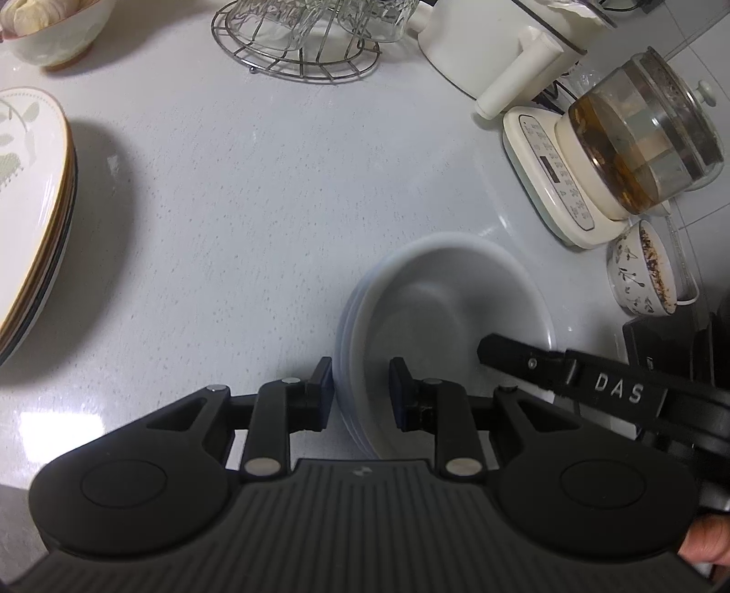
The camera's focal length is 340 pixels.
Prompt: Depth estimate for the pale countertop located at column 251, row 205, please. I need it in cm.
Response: 19.5 cm

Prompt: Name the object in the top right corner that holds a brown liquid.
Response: a glass electric kettle

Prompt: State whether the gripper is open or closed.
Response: partly open, around a bowl's rim

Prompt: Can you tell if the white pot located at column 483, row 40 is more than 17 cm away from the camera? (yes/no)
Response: yes

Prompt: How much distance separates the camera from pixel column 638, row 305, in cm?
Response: 29.8 cm

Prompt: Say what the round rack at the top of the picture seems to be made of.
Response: It seems to be made of metal wire.

